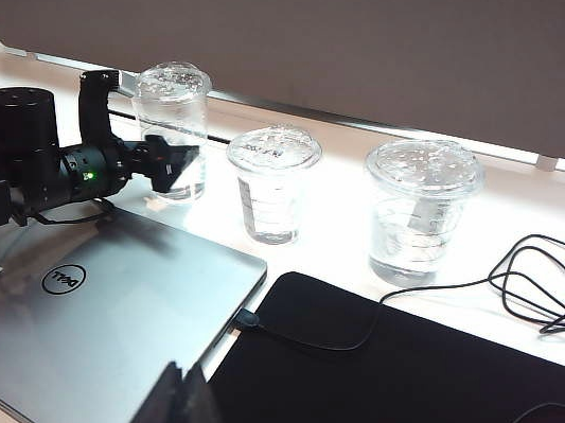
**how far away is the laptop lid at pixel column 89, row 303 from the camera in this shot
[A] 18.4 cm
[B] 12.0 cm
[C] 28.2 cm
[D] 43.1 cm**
D

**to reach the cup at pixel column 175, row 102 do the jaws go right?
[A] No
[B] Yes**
A

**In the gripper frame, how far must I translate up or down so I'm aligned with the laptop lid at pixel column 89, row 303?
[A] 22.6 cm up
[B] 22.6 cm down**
B

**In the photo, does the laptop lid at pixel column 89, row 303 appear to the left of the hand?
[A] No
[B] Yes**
B

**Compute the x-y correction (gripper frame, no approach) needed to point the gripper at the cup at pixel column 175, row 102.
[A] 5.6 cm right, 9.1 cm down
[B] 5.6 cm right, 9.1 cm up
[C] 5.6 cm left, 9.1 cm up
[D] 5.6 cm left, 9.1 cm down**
D

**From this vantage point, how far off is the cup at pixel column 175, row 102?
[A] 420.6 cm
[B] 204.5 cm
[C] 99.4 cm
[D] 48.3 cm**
D

